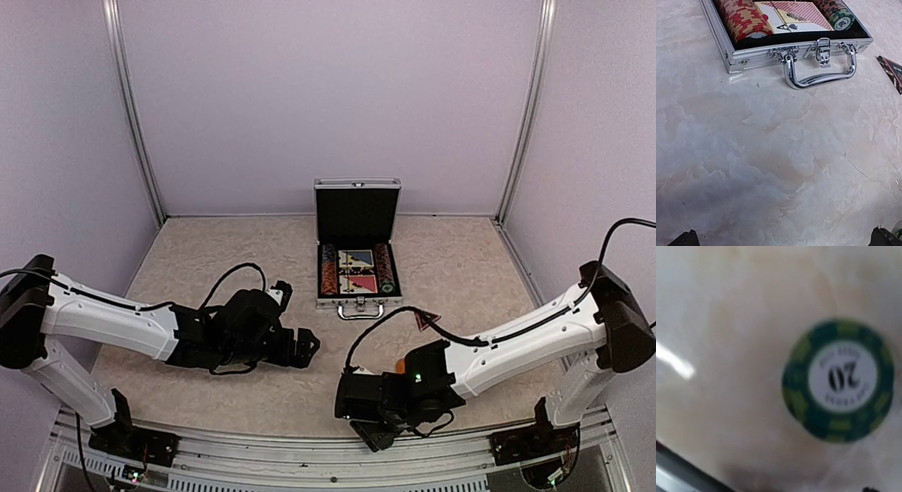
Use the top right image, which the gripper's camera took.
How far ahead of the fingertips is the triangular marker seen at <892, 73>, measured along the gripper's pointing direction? 231 mm more.
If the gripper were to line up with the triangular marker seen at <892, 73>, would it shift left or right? The triangular marker seen at <892, 73>? right.
